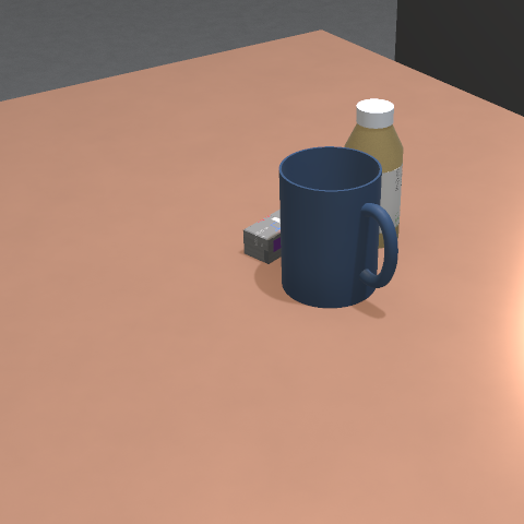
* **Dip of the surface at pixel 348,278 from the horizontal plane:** 90°
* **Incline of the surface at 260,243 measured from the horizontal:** 89°
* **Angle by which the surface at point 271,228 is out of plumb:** 90°
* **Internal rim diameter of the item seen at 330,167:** 7 centimeters
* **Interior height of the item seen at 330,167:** 9 centimeters
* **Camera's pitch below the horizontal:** 31°
